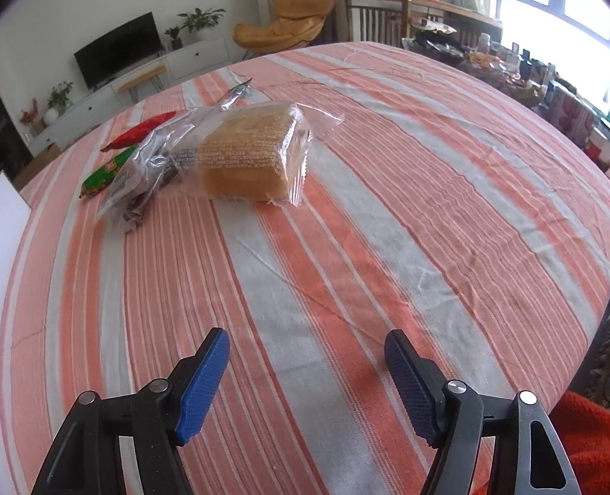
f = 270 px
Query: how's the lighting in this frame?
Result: Daylight from the window at upper right blows out that corner, but the rest is clear enough to see.
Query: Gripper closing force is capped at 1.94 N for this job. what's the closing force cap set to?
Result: The closing force cap is 1.94 N.
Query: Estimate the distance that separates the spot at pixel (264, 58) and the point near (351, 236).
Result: approximately 0.536 m
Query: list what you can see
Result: gripper fingers, striped tablecloth, clear-wrapped tan item, red and green packets, TV, plants, tan chair, cluttered surface by window
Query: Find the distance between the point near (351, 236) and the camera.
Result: approximately 0.165 m
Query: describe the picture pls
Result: A two-fingered black gripper is over a table with a striped cloth, with a few wrapped items near the far left side and a living room behind.
